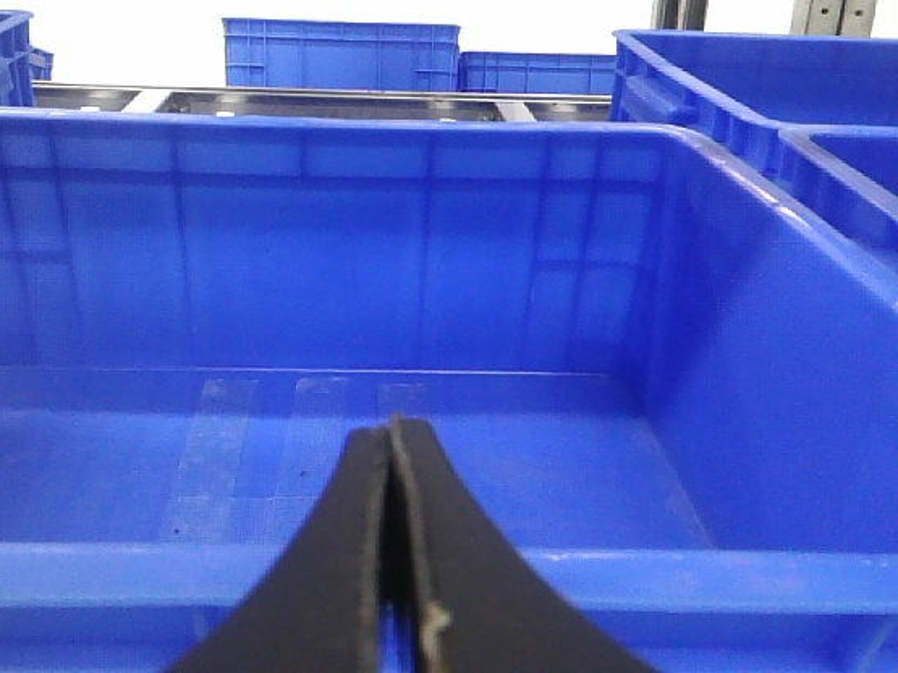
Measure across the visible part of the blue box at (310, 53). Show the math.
Real size ≈ 32.7 cm
Endpoints: (227, 51), (457, 59)
Size in the image = √((457 - 227)² + (59 - 51)²) = 230 px
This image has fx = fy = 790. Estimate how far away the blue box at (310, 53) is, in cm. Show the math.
Depth = focal length × real size / size in the image = 790 × 32.7 / 230 = 112.3 cm
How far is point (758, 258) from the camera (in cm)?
33.3
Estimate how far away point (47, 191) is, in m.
0.417
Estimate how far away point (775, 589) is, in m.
0.152
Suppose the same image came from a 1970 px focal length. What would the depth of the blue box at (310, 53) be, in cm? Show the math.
Depth = focal length × real size / size in the image = 1970 × 32.7 / 230 = 280.1 cm
